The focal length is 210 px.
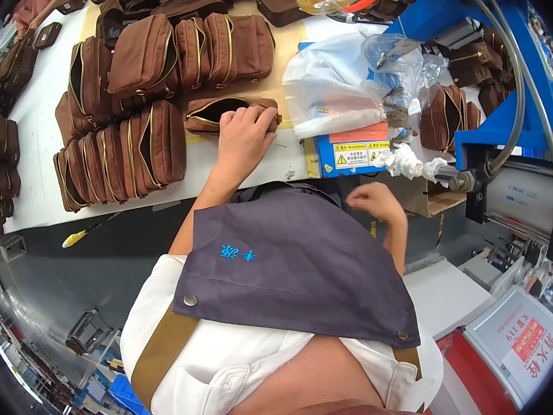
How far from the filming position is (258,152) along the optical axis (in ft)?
1.131

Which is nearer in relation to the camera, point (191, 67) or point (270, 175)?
point (191, 67)

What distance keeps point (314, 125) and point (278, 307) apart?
37.8cm

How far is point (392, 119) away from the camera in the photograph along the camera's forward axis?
30.6 centimetres

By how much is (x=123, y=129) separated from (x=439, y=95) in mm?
769

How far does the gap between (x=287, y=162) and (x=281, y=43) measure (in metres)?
0.324

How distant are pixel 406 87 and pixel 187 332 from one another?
0.647 meters

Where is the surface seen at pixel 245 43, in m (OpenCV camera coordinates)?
(-0.068, -0.384, 0.387)

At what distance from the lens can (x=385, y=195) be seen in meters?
0.396

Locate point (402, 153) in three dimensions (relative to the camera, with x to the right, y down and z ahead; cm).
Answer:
(21.6, -8.9, 30.9)

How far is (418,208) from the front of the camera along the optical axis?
2.399 feet

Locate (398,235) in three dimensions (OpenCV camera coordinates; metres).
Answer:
(0.246, 0.057, 0.375)

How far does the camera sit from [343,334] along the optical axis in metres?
0.147

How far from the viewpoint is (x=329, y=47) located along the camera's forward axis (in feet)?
1.222

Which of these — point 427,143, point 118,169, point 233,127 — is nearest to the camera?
point 233,127

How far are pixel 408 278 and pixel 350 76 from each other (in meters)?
1.464

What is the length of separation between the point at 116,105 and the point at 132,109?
0.138ft

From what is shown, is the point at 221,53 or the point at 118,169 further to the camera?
the point at 118,169

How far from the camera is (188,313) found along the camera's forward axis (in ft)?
0.499

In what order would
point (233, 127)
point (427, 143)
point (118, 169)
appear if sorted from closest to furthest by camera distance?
point (233, 127), point (118, 169), point (427, 143)

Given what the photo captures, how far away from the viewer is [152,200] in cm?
50.5

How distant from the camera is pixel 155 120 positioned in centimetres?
35.9
